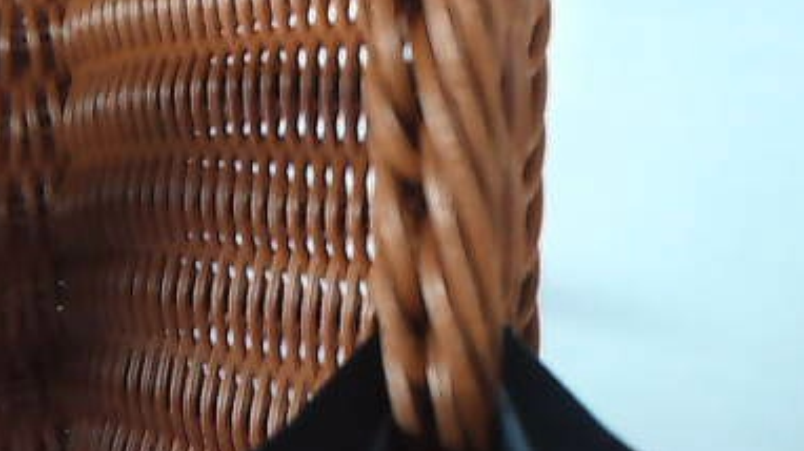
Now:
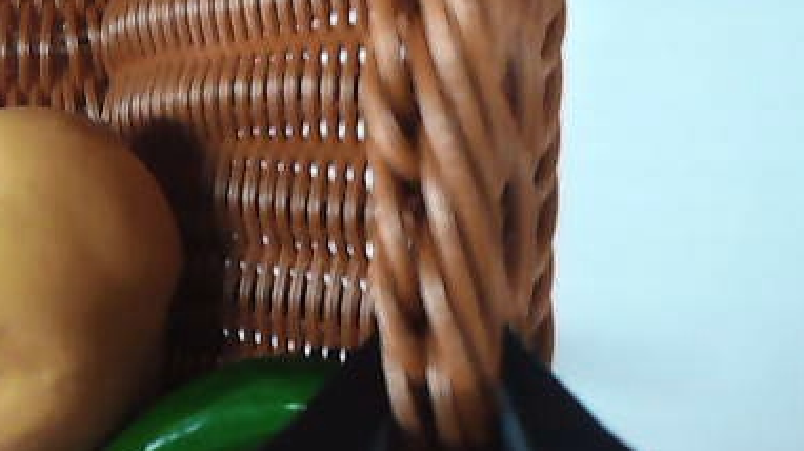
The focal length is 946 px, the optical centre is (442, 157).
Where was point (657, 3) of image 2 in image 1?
out of view
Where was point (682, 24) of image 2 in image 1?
out of view
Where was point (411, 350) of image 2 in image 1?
moved
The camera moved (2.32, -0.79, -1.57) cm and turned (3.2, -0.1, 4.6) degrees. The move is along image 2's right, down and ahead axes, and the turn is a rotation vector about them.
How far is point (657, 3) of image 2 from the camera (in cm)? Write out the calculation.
Same point in image 1: out of view, so can't triangulate
Depth ≈ 38.9 cm
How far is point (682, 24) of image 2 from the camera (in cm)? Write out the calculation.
Same point in image 1: out of view, so can't triangulate
Depth ≈ 37.8 cm
